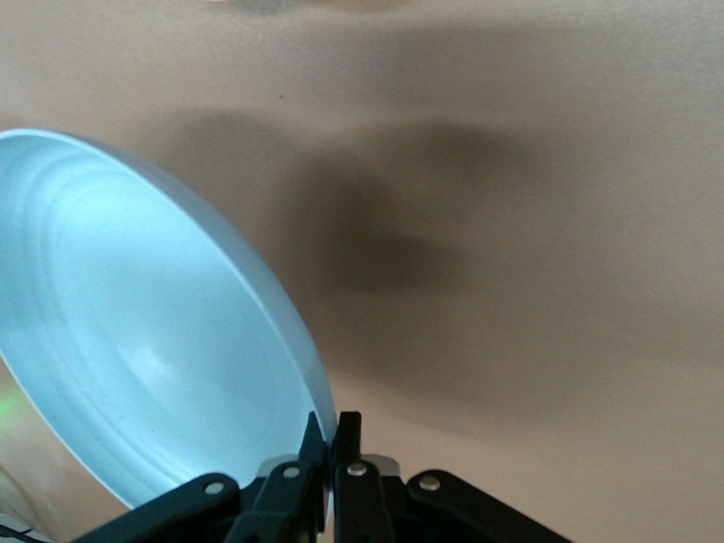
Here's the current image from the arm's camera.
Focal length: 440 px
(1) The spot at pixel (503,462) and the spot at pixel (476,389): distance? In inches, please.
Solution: 2.4
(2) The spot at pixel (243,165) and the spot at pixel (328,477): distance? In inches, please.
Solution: 7.8
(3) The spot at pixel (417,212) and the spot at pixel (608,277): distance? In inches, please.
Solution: 4.0
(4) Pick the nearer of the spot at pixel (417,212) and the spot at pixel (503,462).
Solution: spot at pixel (417,212)
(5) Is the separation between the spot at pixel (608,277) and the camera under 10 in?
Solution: Yep
